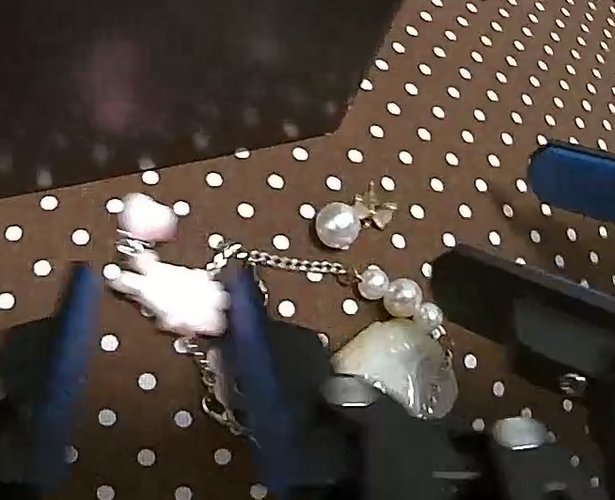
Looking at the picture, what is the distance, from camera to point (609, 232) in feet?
0.600

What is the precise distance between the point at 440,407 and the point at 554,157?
7.0cm

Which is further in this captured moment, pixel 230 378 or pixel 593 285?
pixel 593 285

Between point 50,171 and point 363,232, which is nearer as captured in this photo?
point 50,171

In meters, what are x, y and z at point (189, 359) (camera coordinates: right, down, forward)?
(-0.026, 0.025, 0.128)

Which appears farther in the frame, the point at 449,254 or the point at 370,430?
the point at 449,254

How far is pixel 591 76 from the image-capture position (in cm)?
21.4

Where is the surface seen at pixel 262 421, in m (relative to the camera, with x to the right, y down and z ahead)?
(-0.006, 0.027, 0.087)

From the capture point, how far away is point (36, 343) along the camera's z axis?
8.8cm

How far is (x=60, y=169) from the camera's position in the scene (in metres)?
0.126

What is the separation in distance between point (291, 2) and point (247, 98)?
0.031 metres

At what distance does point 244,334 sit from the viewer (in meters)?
0.105

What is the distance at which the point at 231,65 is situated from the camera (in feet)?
0.376

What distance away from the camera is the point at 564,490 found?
2.64 inches

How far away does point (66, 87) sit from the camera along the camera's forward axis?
0.099 m

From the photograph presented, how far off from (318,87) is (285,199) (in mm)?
31

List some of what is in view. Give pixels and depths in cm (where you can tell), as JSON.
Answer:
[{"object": "pink charm", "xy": [172, 295], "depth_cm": 12.4}, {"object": "pink heart", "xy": [149, 215], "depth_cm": 12.8}, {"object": "silver chain", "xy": [294, 262]}, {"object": "dark tin box", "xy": [69, 58], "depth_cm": 9.2}]

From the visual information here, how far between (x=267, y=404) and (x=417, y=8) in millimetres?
162
